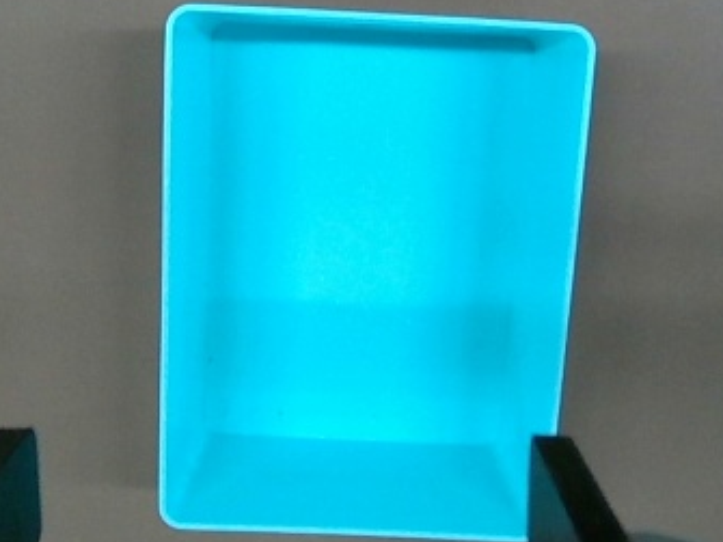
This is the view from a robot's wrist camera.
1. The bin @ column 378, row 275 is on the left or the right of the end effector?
right
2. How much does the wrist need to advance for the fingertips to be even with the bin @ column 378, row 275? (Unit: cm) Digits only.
38.1
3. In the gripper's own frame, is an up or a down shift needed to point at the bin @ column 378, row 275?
down
